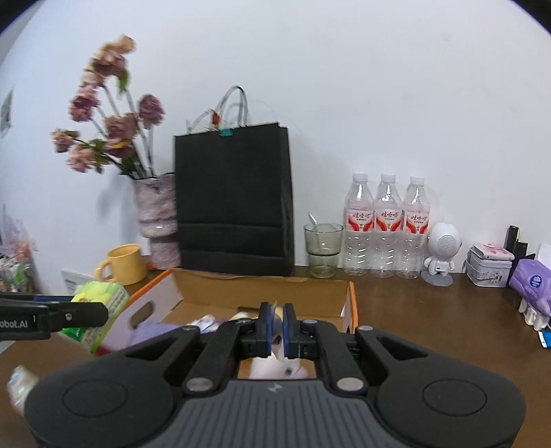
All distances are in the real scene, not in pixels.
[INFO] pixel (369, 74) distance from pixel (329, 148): 0.205 m
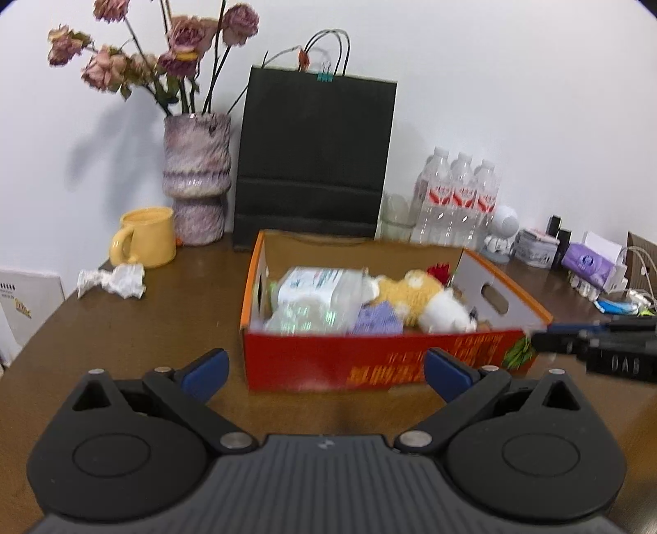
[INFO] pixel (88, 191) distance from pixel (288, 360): 0.697 m
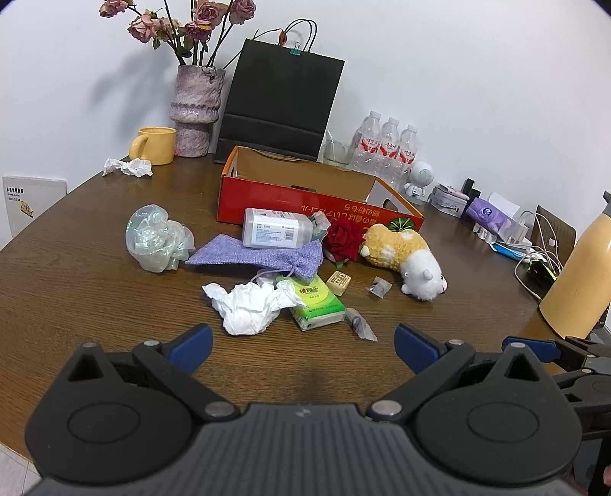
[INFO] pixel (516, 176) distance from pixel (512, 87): 0.371 m
